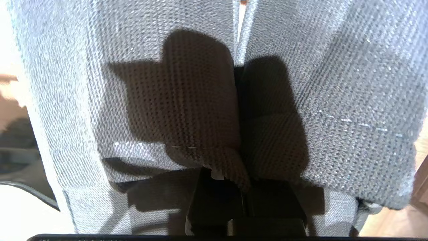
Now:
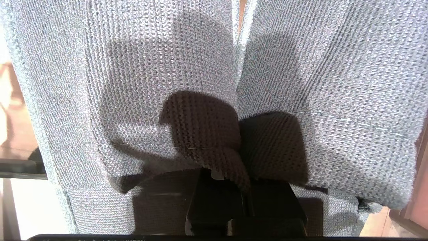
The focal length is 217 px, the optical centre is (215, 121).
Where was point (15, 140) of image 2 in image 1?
out of view
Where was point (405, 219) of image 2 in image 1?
[421, 200]
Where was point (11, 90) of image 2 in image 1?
out of view
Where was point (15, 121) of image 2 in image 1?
out of view
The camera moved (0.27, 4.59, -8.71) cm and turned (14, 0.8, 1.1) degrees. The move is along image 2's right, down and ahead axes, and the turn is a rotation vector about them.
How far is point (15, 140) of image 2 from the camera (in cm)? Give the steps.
In image 1: out of view, so can't triangulate
Depth by eye ~ 52.1 cm
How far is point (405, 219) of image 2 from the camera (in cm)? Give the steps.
In image 1: (421, 200)
Lens distortion: small
Without the rotation = (421, 200) rotated by (-14, -0.8, -1.1) degrees = (444, 261)
Shift in y = 261 - 219 = 42 px
Pixels from centre = 261 - 121 = 140 px
Depth = (focal length * move down - pixels from centre * move ahead) / shift = (217 * 4.59 - 140 * (-8.71)) / 42 = (996.03 - (-1219.4)) / 42 = 2215.43 / 42 = 52.7 cm
